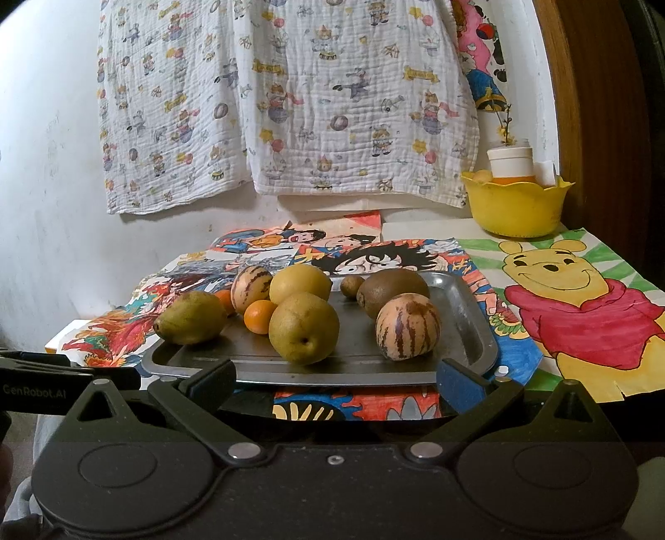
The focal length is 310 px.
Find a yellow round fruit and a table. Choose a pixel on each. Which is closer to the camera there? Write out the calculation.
Yellow round fruit: at (299, 283), depth ≈ 29.8 cm
Table: at (582, 316), depth ≈ 23.9 cm
Depths: 23.9 < 29.8
Answer: table
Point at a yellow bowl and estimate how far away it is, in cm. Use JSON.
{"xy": [515, 208], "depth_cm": 41.1}
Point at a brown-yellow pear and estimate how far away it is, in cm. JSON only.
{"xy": [304, 327], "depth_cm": 20.9}
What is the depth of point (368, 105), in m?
0.532
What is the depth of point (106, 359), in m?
0.272
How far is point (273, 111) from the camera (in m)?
0.537
